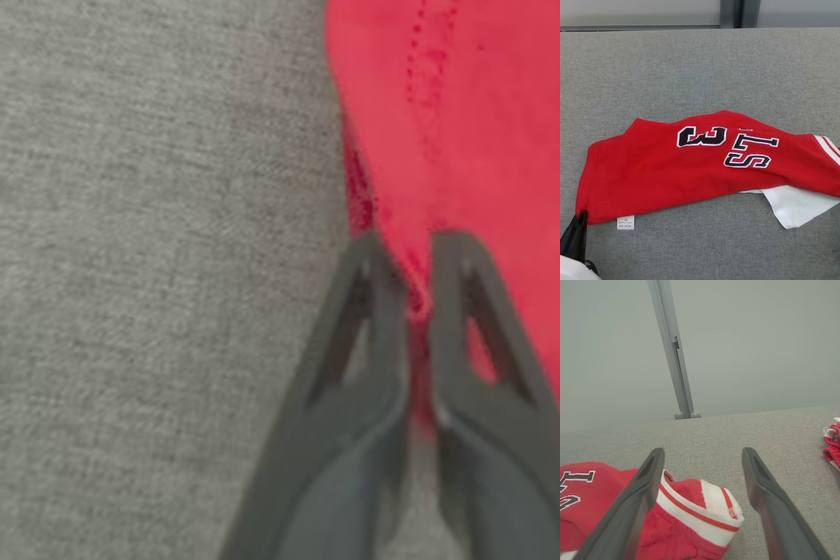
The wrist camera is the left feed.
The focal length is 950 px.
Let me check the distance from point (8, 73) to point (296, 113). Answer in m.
0.047 m
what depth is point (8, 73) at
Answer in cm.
16.0 cm
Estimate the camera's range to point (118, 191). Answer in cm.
15.3 cm
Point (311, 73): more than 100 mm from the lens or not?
Yes
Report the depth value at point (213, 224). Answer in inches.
6.0 in
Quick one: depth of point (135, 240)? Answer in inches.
5.9 in
